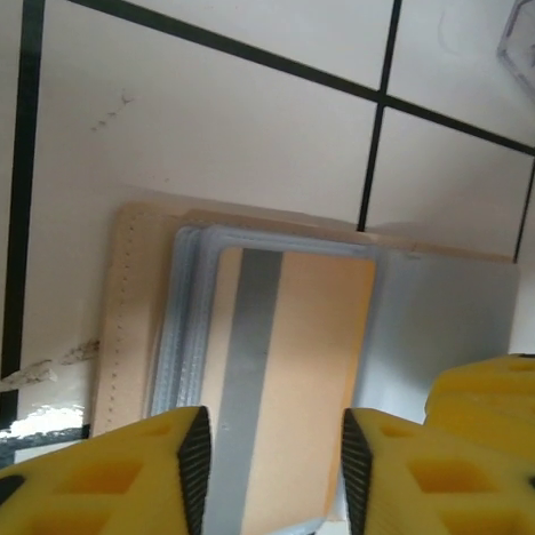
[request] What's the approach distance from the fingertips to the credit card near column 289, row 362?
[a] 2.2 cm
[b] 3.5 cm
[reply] [b] 3.5 cm
